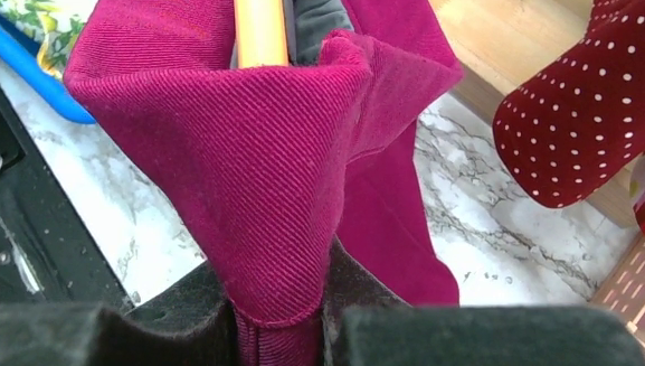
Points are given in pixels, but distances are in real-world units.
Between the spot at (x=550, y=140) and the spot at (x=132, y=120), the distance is 9.8 in.
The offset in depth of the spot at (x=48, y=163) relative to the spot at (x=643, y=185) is 7.4 in.
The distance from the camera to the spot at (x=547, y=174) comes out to 11.2 in.
